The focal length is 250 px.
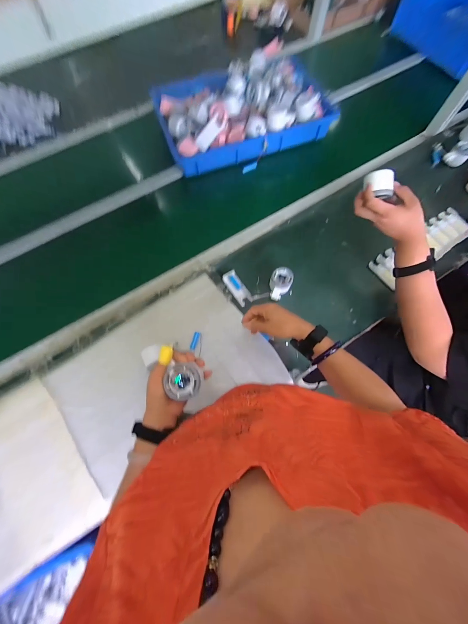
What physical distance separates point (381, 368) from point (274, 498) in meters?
0.707

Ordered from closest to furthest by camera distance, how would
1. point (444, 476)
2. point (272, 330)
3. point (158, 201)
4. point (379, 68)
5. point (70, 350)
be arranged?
point (444, 476) → point (272, 330) → point (70, 350) → point (158, 201) → point (379, 68)

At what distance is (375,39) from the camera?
43.01 inches

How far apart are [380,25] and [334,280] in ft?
4.362

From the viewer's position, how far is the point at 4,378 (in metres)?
0.612

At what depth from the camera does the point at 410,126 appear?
907 mm

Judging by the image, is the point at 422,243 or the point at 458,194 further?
the point at 458,194

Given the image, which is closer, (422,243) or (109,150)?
(422,243)

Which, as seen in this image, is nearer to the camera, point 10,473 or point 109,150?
point 10,473

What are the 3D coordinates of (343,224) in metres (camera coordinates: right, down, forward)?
(0.340, -0.271, 0.768)

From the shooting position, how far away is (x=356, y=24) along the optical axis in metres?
1.059

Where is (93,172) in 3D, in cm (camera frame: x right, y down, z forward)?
(-63.6, -63.0, 111.8)

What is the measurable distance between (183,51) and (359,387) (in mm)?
1567

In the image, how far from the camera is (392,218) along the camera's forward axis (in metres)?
0.539

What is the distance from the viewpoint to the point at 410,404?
2.532ft

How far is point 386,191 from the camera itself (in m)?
0.549

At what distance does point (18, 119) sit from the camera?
0.882 meters

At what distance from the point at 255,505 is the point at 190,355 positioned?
0.246m

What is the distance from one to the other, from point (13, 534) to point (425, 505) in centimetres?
75.8

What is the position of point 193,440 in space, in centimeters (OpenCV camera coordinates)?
(-4.9, 15.8, 30.3)

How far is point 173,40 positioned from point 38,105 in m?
0.659

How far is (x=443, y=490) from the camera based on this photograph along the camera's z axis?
7.06 inches

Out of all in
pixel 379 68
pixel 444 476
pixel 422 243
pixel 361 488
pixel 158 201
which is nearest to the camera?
pixel 444 476
